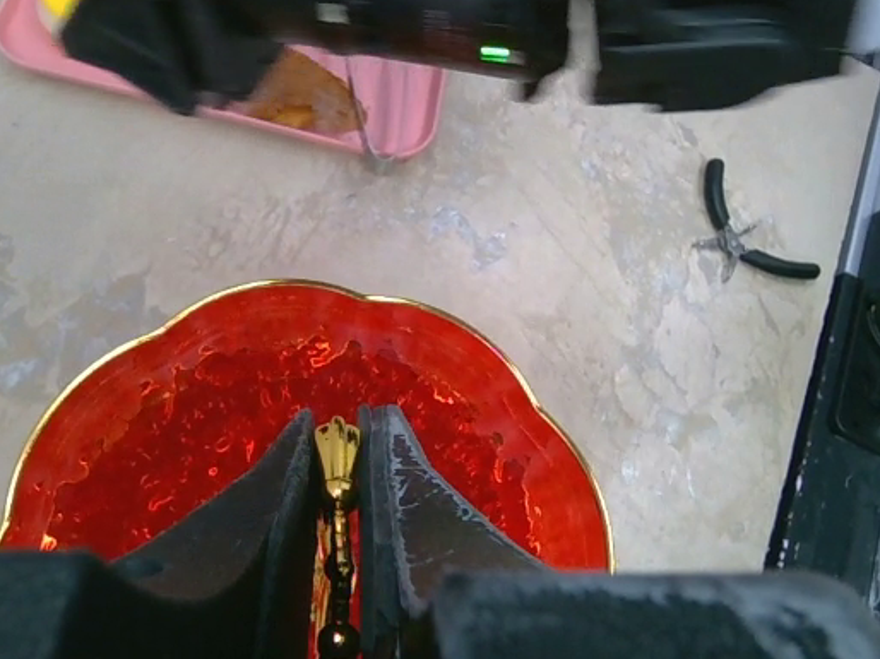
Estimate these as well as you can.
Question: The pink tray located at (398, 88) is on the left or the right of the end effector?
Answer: Right

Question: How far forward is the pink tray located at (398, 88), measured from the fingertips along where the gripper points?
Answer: 0.395 metres

